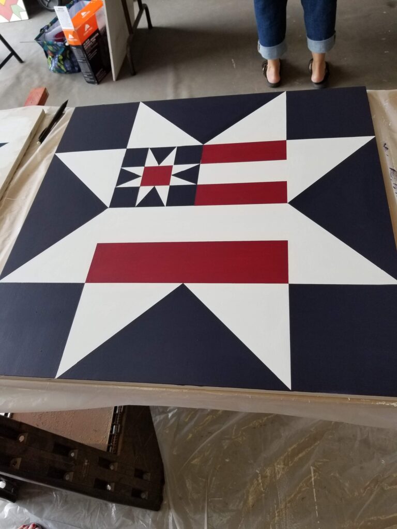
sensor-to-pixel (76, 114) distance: 1.4 m.
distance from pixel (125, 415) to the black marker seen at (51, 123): 0.7 m.
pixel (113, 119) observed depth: 1.3 m.
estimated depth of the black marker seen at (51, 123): 1.4 m.
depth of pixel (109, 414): 1.3 m.
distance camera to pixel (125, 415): 1.3 m.
